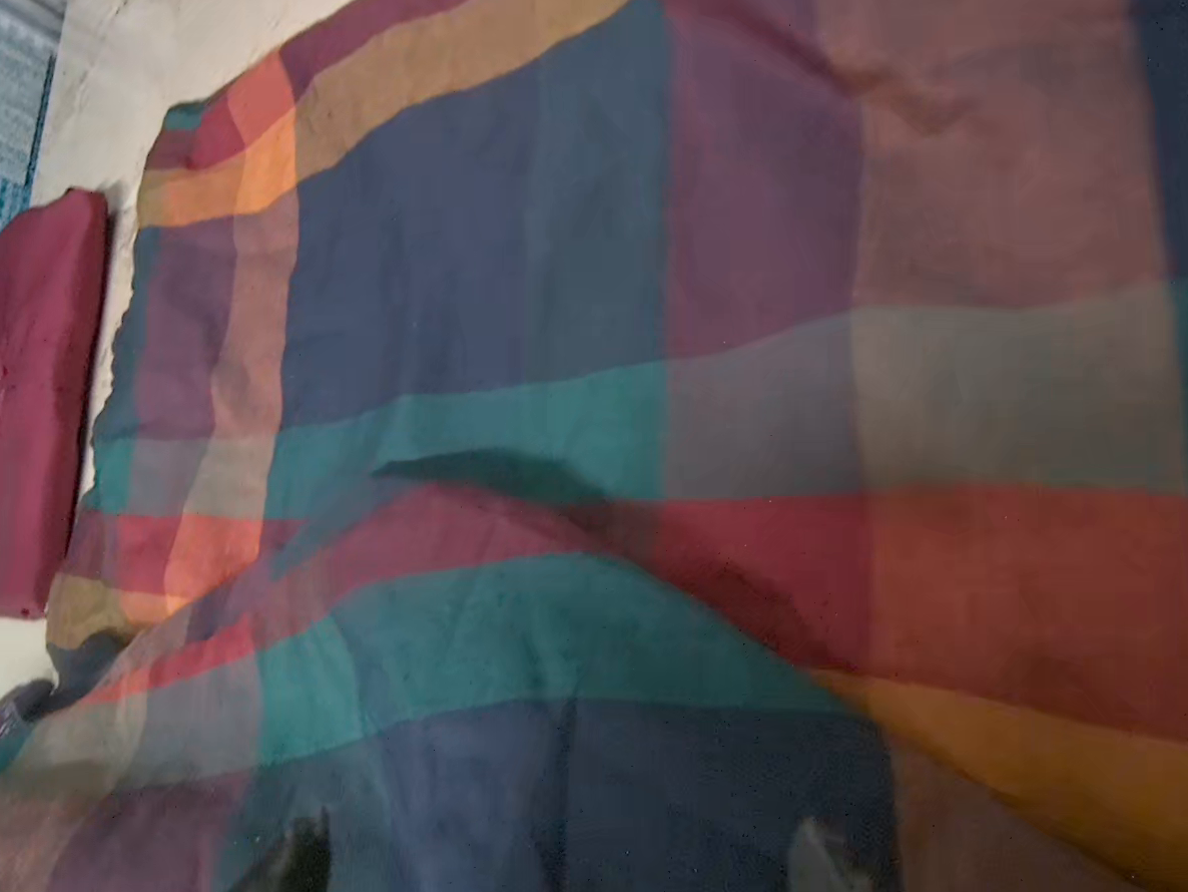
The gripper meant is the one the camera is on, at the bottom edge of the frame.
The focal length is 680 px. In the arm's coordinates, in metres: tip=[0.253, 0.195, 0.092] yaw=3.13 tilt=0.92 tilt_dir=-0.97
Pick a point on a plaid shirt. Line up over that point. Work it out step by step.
Plaid shirt: pixel (751, 302)
Spot straight below the gripper: (729, 795)
Offset right in the picture ≈ 0.013 m
Offset up in the picture ≈ 0.103 m
Picture right, in the arm's axes = (cos(yaw), sin(yaw)) = (cos(3.13), sin(3.13)) = (-1.000, 0.012)
Picture up, in the arm's axes = (-sin(yaw), cos(yaw)) = (-0.012, -1.000)
Move = offset right × picture right + offset up × picture up = 0.013 × (-1.000, 0.012) + 0.103 × (-0.012, -1.000) = (-0.014, -0.103) m
New position = tip + move = (0.253, 0.195) + (-0.014, -0.103) = (0.239, 0.092) m
Length of the move = √((-0.014)² + (-0.103)²) = 0.104 m
Lined up before moving (within 0.02 m)? 0.104 ≥ 0.02, so no
